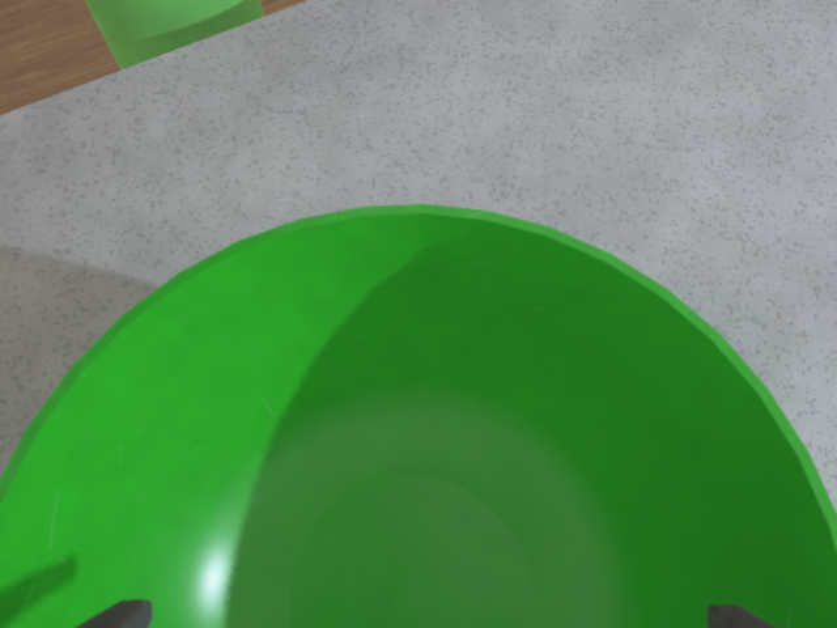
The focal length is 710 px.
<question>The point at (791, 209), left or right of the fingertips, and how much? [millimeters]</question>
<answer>right 153</answer>
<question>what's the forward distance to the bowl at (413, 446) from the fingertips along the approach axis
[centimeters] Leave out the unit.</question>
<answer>12</answer>
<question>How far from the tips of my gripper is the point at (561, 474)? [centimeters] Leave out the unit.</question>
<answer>12</answer>
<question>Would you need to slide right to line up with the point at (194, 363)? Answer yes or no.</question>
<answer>No.</answer>
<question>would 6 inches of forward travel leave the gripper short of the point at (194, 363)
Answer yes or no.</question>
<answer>No.</answer>
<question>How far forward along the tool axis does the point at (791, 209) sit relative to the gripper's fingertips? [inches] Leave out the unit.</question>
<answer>7</answer>
